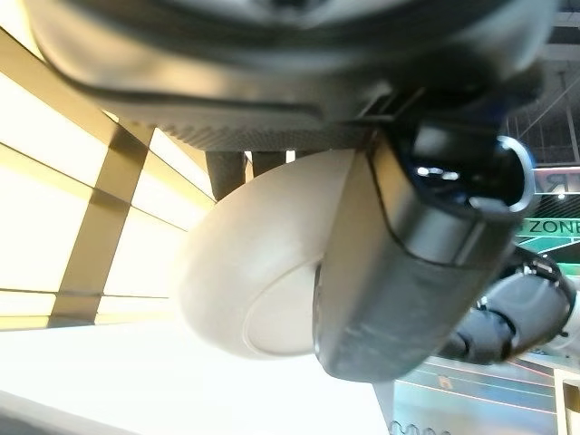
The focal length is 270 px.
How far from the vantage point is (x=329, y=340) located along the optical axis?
96 mm

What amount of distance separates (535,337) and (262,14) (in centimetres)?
28.2

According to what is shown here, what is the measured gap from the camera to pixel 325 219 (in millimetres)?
97

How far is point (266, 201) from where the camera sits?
10.6 centimetres

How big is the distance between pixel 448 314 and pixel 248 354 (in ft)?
0.316

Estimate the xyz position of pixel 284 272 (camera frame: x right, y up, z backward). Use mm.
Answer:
(-7, -16, -103)

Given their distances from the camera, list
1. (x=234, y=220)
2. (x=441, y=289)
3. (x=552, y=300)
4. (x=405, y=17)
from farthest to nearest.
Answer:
(x=552, y=300) > (x=234, y=220) > (x=441, y=289) > (x=405, y=17)

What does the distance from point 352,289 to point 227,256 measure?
5.6 centimetres

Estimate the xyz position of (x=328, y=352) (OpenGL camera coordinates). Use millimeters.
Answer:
(9, -44, -100)

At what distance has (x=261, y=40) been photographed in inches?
1.69

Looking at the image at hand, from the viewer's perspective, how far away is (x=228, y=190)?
12.1cm

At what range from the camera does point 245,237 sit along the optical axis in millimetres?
107

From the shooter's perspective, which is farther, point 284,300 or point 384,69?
point 284,300

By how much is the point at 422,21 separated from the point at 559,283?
0.269m

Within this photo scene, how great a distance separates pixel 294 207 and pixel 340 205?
28mm

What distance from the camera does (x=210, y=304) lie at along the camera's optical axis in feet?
0.391

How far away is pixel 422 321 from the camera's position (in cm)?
7.3

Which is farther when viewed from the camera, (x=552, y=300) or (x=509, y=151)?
(x=552, y=300)

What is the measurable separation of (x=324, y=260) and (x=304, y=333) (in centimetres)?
6.0

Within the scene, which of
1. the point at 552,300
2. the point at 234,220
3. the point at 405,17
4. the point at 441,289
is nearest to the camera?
the point at 405,17

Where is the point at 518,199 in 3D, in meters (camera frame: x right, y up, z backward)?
(0.042, 0.006, -0.053)

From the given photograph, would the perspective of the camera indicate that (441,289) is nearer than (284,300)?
Yes

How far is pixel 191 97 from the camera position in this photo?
52 mm
